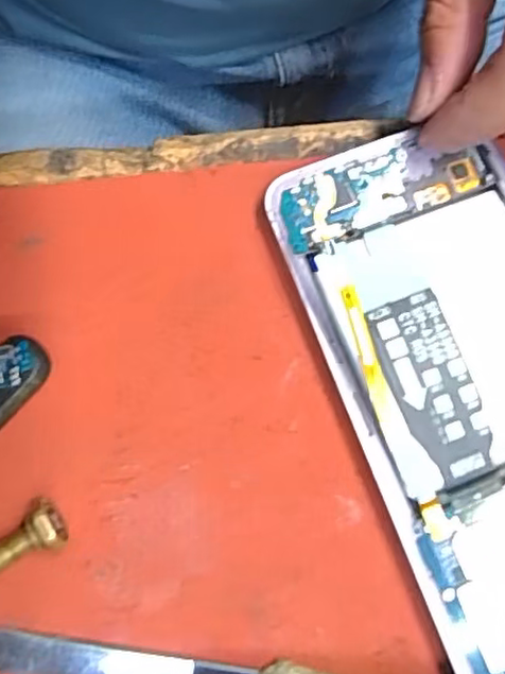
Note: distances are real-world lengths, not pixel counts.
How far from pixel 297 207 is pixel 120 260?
2.30 inches

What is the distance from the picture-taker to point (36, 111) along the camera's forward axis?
0.35 m

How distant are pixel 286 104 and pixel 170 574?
291mm

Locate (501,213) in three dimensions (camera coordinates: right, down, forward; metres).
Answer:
(0.078, -0.040, 0.213)

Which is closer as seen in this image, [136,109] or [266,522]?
[266,522]

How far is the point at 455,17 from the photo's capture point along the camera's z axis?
0.19 meters

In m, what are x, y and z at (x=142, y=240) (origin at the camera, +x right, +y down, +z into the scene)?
(-0.035, -0.032, 0.219)

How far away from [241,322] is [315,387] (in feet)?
0.10

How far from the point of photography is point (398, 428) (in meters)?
0.20

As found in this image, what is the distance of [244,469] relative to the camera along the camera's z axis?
208 mm

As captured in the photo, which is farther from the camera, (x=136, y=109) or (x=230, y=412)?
(x=136, y=109)

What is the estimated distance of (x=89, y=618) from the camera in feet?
0.66

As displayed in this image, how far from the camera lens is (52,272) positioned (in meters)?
0.22

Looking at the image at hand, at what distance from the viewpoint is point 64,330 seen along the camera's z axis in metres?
0.21

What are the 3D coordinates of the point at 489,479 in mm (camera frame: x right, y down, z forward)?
(67, 39, 201)

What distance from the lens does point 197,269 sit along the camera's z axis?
21.6 cm

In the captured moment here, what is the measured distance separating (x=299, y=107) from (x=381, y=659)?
30.7 centimetres

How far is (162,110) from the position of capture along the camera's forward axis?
381 millimetres

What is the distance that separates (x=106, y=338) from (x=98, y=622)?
0.08 metres

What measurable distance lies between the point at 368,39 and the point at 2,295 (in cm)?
27.1
